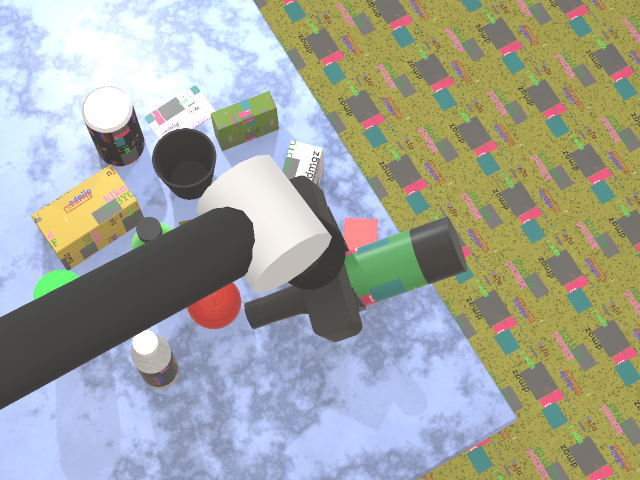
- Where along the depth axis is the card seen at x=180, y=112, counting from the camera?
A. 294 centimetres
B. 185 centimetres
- B. 185 centimetres
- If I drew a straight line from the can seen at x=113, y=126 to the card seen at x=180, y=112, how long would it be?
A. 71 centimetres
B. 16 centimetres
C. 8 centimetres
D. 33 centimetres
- B. 16 centimetres
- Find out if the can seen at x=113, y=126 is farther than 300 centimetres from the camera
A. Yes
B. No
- B. No
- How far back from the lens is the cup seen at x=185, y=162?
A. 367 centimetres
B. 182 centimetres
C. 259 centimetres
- B. 182 centimetres
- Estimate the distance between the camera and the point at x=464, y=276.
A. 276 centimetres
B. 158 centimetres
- A. 276 centimetres
